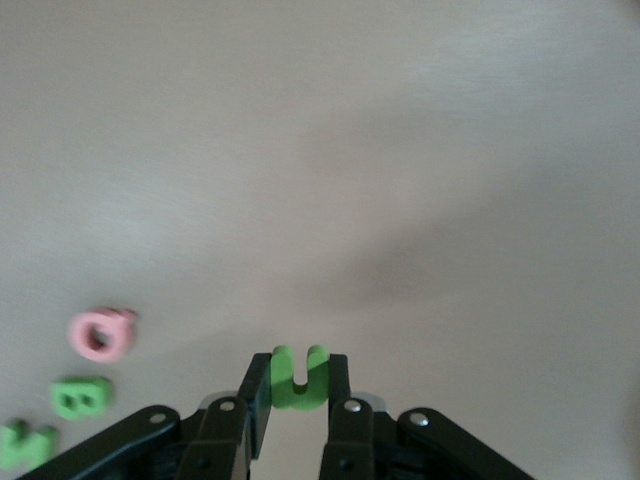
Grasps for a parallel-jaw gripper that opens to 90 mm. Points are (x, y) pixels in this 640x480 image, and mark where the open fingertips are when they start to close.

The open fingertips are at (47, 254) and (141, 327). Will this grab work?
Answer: No

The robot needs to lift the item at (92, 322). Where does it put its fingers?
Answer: [[74, 299], [133, 365]]

